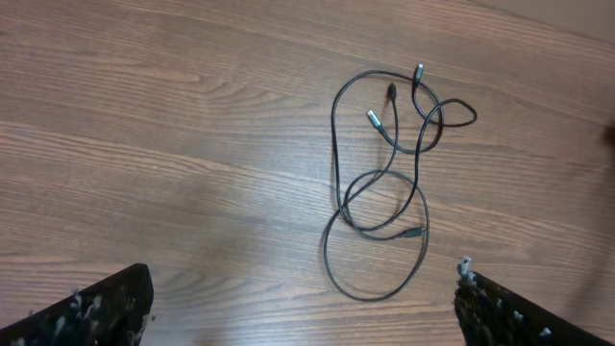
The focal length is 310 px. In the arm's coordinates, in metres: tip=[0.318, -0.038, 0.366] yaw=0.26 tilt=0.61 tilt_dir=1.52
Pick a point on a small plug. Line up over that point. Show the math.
Small plug: at (370, 113)
Where the gripper would land: (254, 224)
Error right in the image ≈ 0.180 m
Error up in the image ≈ 0.179 m
Image right, in the arm's axes = (cos(yaw), sin(yaw)) = (cos(0.26), sin(0.26)) = (0.966, 0.257)
Image up, in the arm's axes = (-sin(yaw), cos(yaw)) = (-0.257, 0.966)
Move = error right · image right + error up · image up = 0.180 · (0.966, 0.257) + 0.179 · (-0.257, 0.966) = (0.128, 0.219) m
Goal = tip + move = (0.318, -0.038) + (0.128, 0.219) = (0.446, 0.181) m
Length of the move = √(0.128² + 0.219²) = 0.254 m
Already lined up (within 0.02 m)? 0.254 ≥ 0.02, so no
